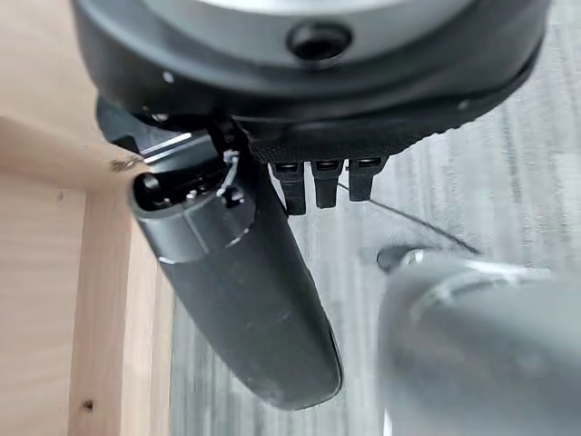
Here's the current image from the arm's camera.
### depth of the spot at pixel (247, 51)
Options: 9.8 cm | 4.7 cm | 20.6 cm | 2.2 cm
4.7 cm

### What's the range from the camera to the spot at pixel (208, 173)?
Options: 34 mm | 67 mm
67 mm

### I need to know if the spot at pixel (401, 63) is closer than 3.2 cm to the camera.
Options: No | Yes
No

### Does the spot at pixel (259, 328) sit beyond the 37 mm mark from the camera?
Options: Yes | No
Yes

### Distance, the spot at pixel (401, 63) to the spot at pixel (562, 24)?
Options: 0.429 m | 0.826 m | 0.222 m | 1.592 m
0.826 m

